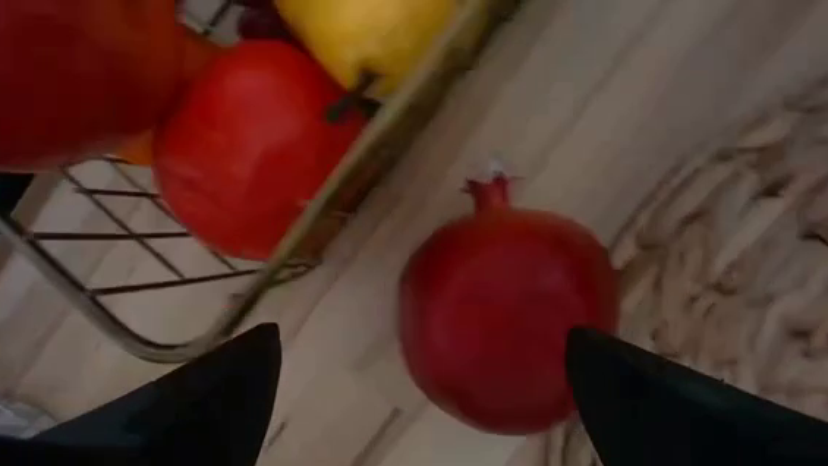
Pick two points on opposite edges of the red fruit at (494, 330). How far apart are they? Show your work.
Actual span ≈ 7.5 cm
Opposite edges: (444, 409), (565, 219)
Apparent span = √((565 - 444)² + (409 - 219)²) = 225 px
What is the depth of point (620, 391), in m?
0.09
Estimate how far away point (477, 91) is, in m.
0.22
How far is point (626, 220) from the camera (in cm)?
20.4
